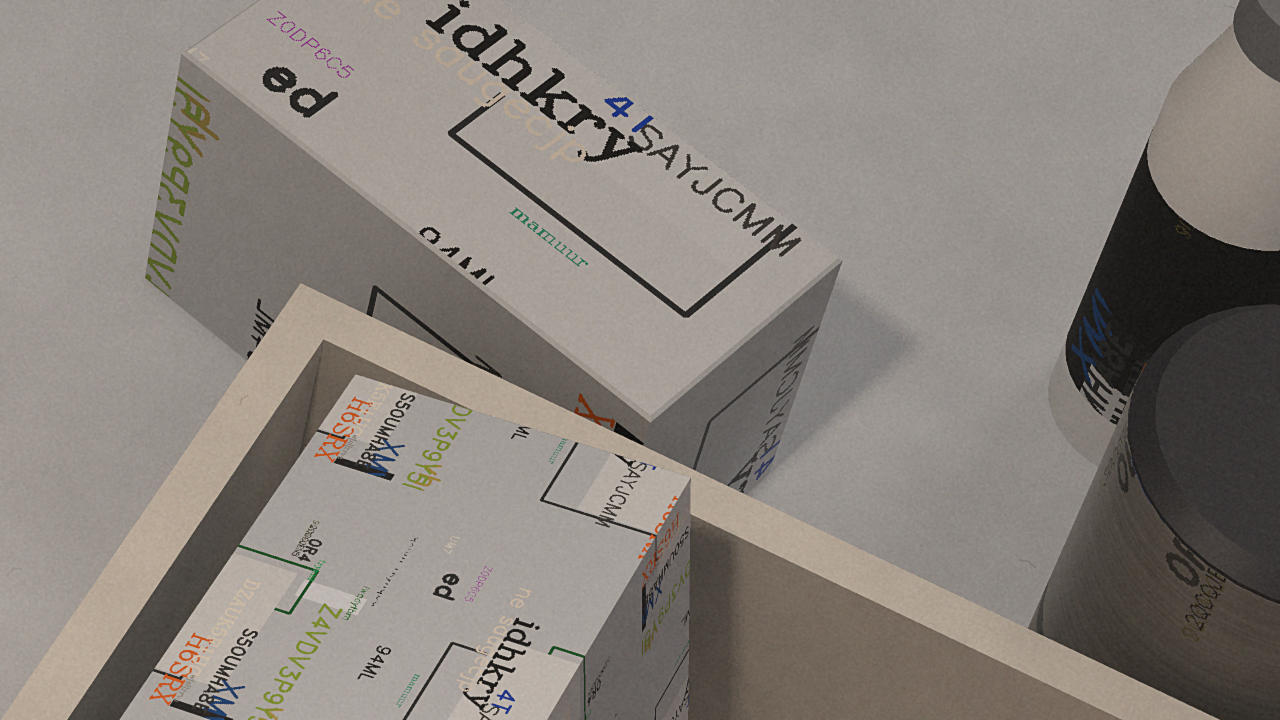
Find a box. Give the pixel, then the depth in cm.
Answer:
(486,219), 90.5 cm

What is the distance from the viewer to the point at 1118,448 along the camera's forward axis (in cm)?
86.5

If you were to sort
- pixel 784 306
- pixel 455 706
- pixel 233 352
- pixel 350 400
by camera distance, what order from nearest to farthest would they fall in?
pixel 455 706
pixel 350 400
pixel 784 306
pixel 233 352

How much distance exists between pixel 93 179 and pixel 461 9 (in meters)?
0.101

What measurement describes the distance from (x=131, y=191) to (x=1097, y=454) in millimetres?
218

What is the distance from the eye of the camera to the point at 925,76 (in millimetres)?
1055

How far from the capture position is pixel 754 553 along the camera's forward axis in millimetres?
866

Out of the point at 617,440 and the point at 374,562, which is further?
the point at 617,440

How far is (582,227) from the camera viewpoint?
908mm

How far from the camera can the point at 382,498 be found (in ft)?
2.695

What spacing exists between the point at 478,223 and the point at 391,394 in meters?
0.073

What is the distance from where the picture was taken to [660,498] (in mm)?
821

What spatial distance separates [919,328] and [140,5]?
0.622 ft

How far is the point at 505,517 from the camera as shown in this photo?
2.684 feet

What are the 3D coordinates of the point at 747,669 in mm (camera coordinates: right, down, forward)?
(21, 61, 892)

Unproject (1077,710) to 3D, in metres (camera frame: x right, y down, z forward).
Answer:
(0.083, 0.066, 0.858)

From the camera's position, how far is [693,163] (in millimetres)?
925

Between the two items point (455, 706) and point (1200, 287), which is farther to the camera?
point (1200, 287)
